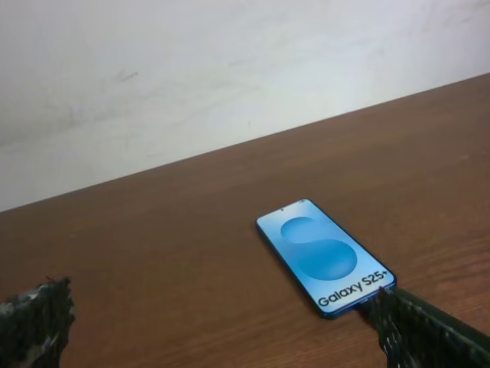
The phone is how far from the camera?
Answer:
About 30.4 centimeters from the camera.
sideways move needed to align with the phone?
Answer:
Should be 10.4 centimeters to the right.
